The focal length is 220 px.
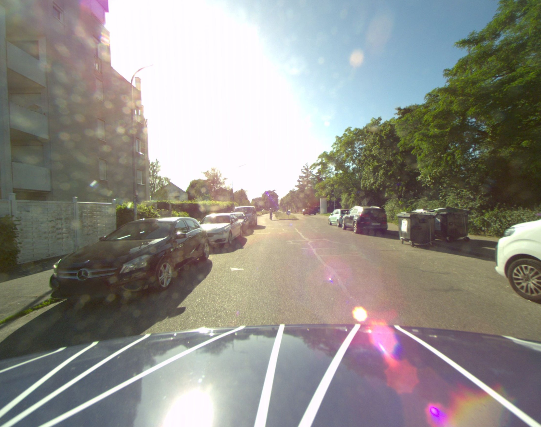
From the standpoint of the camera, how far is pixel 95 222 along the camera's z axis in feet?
30.9

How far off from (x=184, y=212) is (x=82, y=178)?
24.4 feet

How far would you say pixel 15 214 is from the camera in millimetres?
6703

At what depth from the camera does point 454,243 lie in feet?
28.6

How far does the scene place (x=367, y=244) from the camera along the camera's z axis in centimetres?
961

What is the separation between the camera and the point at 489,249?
739 cm

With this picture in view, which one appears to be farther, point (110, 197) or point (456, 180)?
point (110, 197)

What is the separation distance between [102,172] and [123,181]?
76.2 inches

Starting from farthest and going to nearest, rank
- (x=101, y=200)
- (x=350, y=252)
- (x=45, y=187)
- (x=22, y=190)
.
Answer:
1. (x=101, y=200)
2. (x=45, y=187)
3. (x=22, y=190)
4. (x=350, y=252)

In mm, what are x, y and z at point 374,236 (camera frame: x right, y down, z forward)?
(6004, 1304, 12499)

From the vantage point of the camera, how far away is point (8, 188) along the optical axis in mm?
10644

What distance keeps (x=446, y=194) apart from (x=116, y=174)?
73.0 feet

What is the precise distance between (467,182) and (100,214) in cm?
1618

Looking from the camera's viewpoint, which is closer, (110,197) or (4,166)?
(4,166)

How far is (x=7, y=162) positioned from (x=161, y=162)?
1880 inches

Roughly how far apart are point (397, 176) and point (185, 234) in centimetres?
1752

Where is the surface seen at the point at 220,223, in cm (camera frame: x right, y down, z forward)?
(-234, 49, 1090)

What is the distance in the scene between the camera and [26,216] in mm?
6973

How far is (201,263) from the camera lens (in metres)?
7.04

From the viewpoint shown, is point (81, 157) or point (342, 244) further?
point (81, 157)

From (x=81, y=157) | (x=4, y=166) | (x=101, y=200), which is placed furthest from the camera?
(x=101, y=200)

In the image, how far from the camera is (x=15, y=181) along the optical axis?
430 inches

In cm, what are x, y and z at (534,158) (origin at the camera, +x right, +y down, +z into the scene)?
(878, -182, 693)
